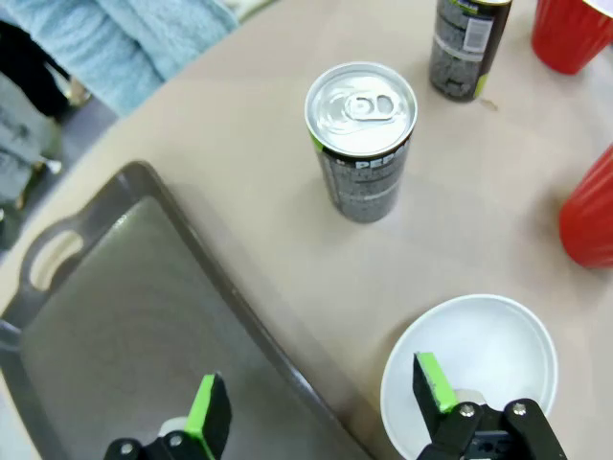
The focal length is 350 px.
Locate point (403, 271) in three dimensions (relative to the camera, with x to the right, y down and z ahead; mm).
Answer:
(76, 25, 244)

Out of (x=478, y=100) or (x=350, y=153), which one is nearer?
(x=350, y=153)

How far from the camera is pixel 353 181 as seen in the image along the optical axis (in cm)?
17.3

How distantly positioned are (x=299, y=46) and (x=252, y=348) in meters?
0.264

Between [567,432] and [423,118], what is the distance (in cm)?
30.3

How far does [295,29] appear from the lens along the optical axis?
29.7 cm

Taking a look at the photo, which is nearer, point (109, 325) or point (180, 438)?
point (180, 438)

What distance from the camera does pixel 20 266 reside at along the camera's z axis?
0.260m

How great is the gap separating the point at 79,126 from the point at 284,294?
4.919ft

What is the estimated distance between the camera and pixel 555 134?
0.260 m

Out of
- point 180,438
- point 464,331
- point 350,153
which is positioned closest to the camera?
point 180,438

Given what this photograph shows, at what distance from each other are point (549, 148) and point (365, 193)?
0.712ft

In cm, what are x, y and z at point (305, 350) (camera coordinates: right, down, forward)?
(0.4, 8.0, 23.7)

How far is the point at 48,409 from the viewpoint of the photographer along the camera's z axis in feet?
0.740

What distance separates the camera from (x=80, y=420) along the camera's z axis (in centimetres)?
22.7

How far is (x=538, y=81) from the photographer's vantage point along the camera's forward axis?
272mm

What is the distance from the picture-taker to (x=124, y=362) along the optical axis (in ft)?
0.769

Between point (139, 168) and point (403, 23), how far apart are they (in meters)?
0.284

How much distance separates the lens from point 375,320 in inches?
9.36

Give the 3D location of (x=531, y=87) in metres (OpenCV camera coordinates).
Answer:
(0.233, -0.151, 0.272)

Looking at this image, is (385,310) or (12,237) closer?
(385,310)

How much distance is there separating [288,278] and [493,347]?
0.155 meters

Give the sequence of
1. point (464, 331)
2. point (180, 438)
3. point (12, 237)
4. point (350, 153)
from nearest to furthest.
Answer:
point (180, 438)
point (350, 153)
point (464, 331)
point (12, 237)
